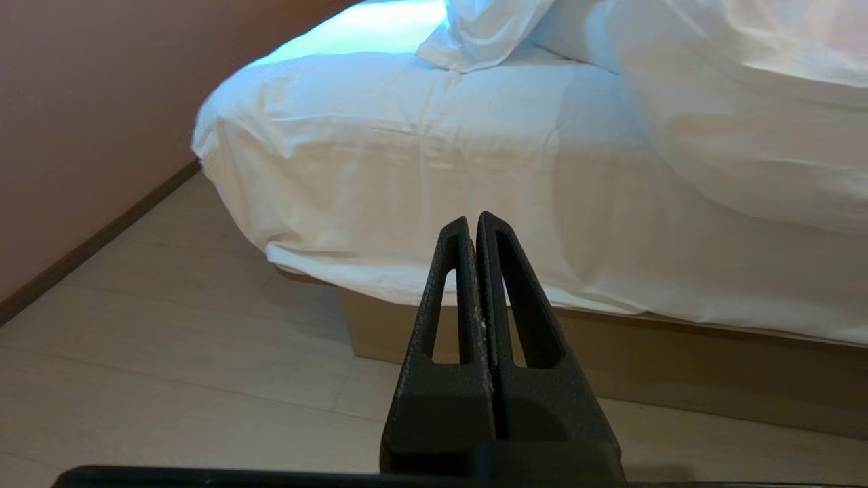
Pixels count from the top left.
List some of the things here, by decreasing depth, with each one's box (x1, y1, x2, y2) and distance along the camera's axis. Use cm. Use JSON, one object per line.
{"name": "white pillow", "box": [416, 0, 554, 73], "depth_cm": 59.6}
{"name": "bed with white sheet", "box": [193, 0, 868, 344], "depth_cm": 59.0}
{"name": "white pillow", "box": [530, 0, 619, 73], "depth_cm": 59.0}

